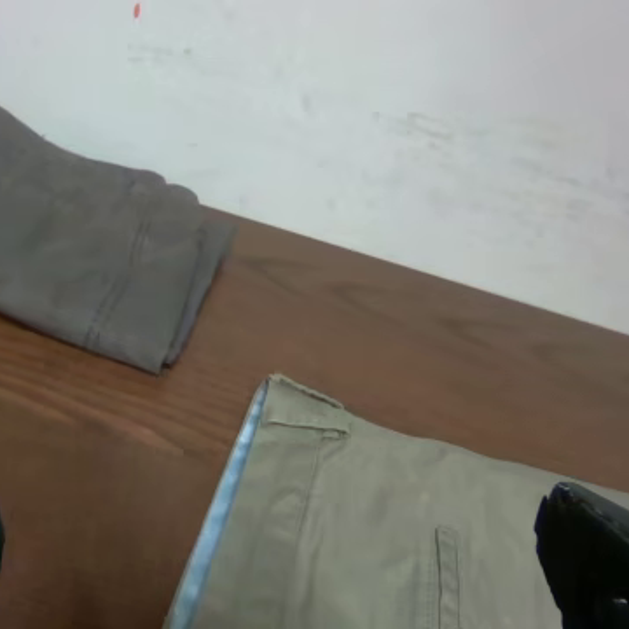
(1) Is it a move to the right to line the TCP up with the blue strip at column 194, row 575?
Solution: no
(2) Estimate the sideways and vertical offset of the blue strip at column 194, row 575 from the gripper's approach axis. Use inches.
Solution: The sideways and vertical offset from the gripper's axis to the blue strip at column 194, row 575 is 1.4 in to the left and 5.9 in down.
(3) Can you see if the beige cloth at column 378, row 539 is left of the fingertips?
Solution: no
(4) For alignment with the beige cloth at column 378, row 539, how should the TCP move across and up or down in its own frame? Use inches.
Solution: Move 2.1 in to the right and 6.1 in down.
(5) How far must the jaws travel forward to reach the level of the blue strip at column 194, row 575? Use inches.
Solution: Close to 4.3 in.
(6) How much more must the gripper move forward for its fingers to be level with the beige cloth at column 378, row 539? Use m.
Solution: Roughly 0.137 m.
